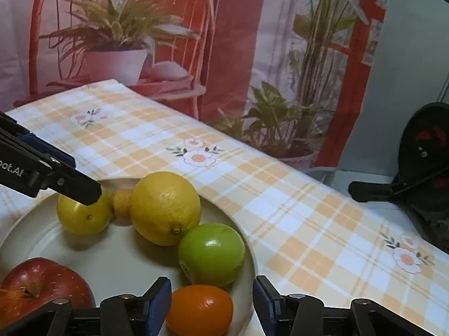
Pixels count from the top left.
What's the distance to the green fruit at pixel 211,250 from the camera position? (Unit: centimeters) About 19.5 centimeters
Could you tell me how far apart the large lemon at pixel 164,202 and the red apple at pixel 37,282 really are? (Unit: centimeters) About 10.5 centimeters
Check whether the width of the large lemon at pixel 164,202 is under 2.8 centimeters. Nope
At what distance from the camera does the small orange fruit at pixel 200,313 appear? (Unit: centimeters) About 16.9 centimeters
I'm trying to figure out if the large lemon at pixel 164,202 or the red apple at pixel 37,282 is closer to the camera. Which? The red apple
